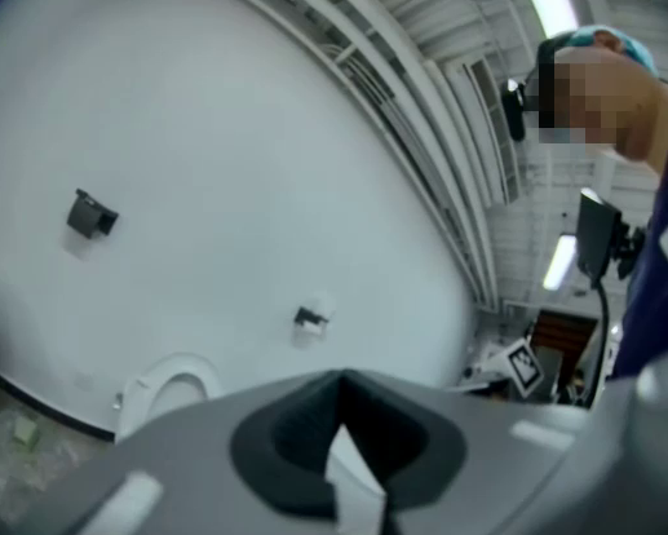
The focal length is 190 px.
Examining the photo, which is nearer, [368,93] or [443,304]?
[368,93]

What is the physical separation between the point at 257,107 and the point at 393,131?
105.4 centimetres

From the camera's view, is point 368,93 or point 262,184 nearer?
point 262,184

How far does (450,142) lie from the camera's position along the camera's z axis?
1.107 meters

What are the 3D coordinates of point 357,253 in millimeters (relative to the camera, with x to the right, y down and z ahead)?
(153, -90, 1279)

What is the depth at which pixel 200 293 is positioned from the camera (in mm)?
742

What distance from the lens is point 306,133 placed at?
3.193ft

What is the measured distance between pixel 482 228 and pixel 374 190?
49.47 inches

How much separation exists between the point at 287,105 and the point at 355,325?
1.428 m

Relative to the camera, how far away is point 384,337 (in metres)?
1.554

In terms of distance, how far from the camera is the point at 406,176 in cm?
157.5

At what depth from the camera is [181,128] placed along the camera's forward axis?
607 millimetres

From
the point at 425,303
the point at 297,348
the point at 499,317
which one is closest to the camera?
the point at 297,348

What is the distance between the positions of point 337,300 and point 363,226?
0.524 meters

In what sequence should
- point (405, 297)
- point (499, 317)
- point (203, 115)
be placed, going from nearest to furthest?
point (203, 115) < point (405, 297) < point (499, 317)

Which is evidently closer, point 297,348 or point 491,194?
point 297,348

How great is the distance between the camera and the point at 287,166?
932 millimetres

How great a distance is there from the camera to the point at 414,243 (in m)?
1.712

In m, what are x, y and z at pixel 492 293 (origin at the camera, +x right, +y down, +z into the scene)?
(2.674, 0.430, 2.717)

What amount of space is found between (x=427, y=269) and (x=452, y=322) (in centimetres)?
141.1

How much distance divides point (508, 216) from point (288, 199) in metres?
2.307

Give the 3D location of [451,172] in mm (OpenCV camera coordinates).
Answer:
(943, -776, 1348)

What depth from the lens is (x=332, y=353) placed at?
1.219 metres
